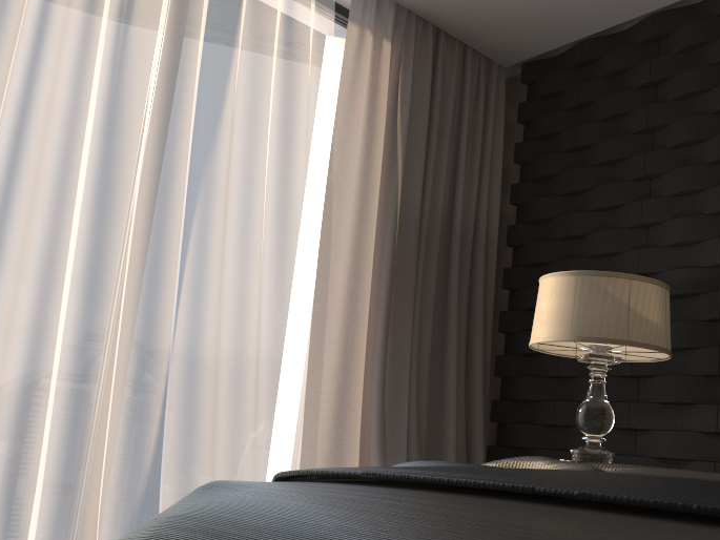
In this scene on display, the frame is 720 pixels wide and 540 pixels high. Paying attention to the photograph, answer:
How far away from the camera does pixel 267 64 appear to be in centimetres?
351

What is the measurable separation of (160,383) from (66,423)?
0.30 meters

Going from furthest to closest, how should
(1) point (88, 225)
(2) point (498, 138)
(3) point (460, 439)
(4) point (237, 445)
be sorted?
(2) point (498, 138)
(3) point (460, 439)
(4) point (237, 445)
(1) point (88, 225)

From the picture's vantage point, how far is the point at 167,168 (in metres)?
3.22

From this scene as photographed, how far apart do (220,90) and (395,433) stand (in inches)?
57.7

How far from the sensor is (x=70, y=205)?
9.68 feet

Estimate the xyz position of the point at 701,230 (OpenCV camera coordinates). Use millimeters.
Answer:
(1251, -146, 3266)

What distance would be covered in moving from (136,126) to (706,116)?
2.03 metres

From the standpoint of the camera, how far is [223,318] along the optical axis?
3.36 meters

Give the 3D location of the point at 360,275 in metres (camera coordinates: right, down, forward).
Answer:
(0.00, 0.02, 3.69)

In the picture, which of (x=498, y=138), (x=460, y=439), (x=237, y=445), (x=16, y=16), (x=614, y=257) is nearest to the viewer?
(x=16, y=16)

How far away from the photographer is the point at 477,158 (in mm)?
4231

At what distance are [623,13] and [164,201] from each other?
1.99 m

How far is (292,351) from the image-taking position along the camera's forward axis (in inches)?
139

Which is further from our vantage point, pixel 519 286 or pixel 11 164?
pixel 519 286

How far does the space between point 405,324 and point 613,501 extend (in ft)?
9.36

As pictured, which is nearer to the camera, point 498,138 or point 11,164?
point 11,164

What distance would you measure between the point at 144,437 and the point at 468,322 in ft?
5.23

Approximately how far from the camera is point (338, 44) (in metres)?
4.30

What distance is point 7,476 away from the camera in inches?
112

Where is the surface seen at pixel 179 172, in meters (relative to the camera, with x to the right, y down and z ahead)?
(-0.59, -0.32, 3.21)

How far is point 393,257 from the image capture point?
3745 mm
